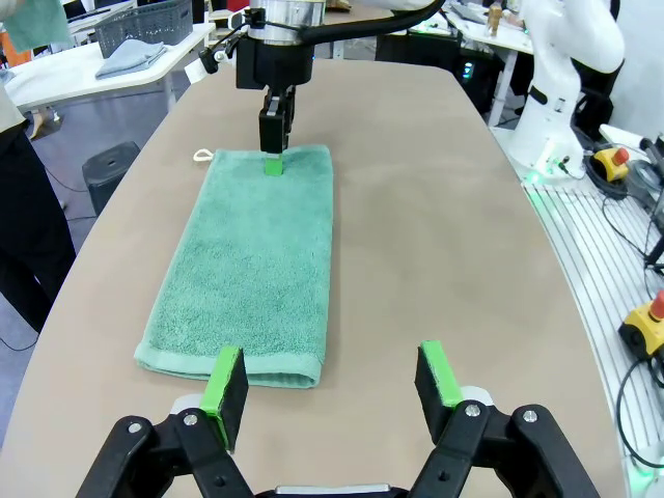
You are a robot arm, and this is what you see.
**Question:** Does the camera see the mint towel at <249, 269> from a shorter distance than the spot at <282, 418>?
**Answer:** No

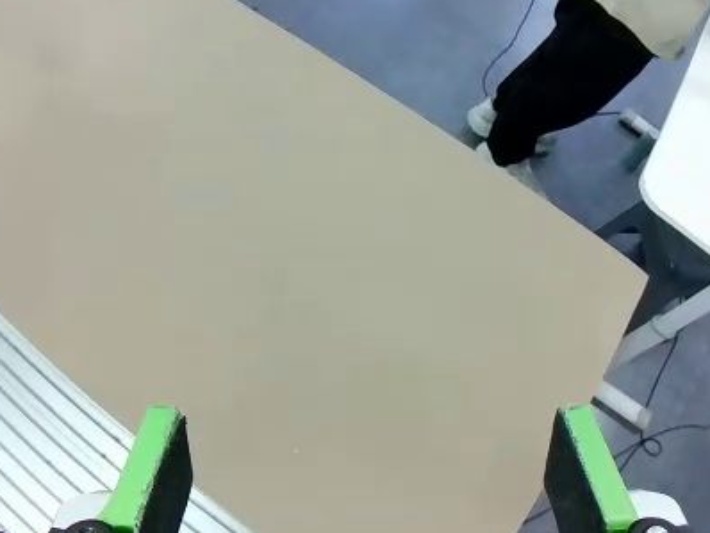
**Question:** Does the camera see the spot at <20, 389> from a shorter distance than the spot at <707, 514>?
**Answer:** Yes

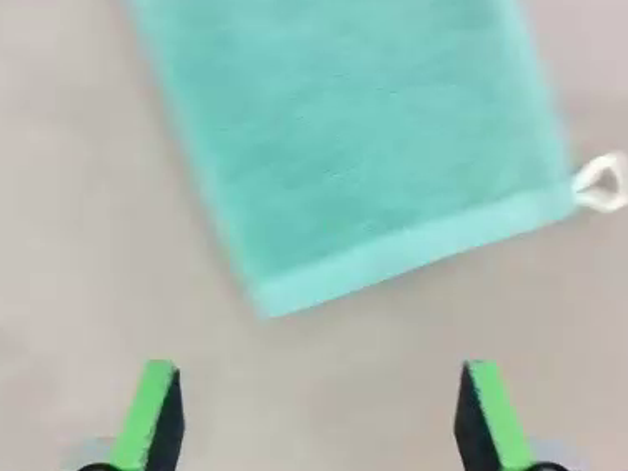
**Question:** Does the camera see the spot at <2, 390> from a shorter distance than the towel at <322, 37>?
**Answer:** No

